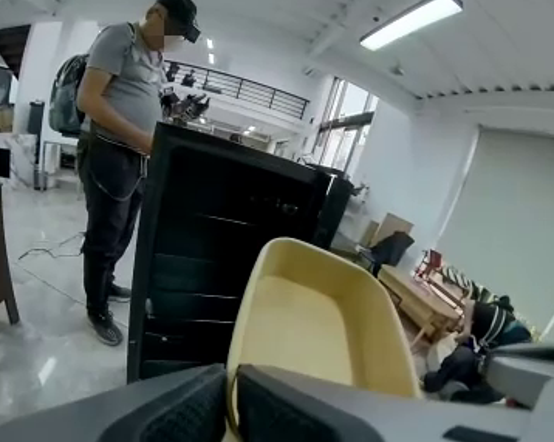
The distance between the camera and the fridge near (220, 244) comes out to 559 millimetres.
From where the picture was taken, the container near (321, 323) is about 175 millimetres away.
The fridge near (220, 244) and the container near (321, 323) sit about 422 millimetres from each other.
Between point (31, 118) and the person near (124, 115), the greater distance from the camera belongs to point (31, 118).
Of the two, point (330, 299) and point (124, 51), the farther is point (124, 51).
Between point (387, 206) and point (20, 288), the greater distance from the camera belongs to point (387, 206).
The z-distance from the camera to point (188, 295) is 554 millimetres.
